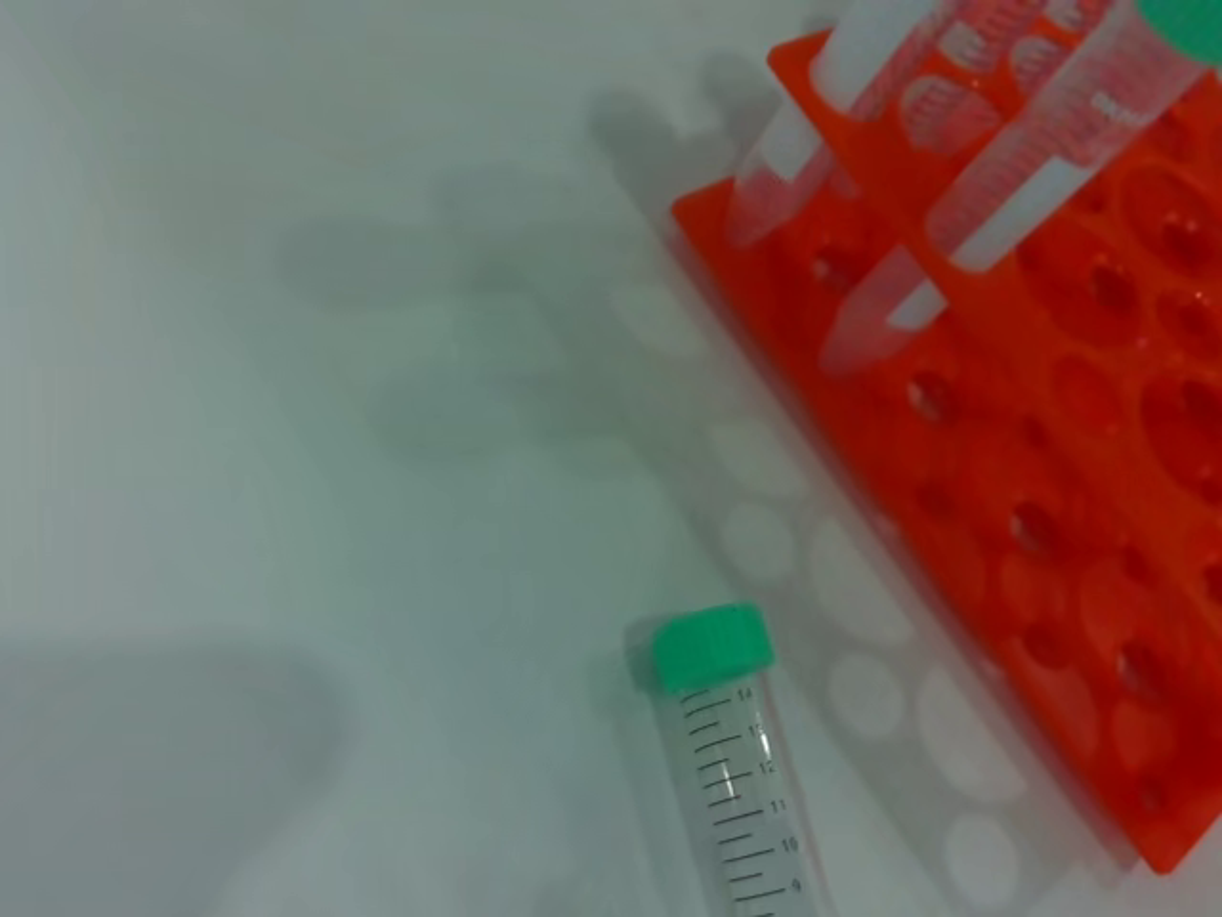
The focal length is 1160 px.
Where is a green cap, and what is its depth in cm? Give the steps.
Position in the image: (718, 644)
Endpoints: (655, 663), (767, 631)
Apparent size = √((767 − 655)² + (663 − 631)²) = 116 px
Real size ≈ 2.0 cm
Depth = focal length × real size ÷ apparent size = 1160 × 2.0 ÷ 116 = 20.0 cm
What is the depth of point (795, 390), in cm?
25.0
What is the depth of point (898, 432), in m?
0.243
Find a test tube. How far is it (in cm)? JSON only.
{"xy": [1152, 48], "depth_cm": 16.3}
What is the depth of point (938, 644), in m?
0.236
